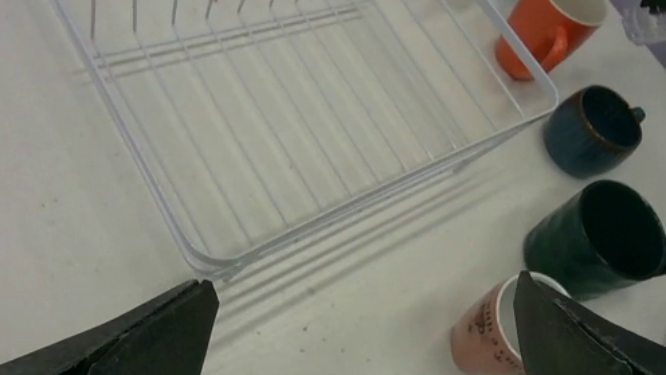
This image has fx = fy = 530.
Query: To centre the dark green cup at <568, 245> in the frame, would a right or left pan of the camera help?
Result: right
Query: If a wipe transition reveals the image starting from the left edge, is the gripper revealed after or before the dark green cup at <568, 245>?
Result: before
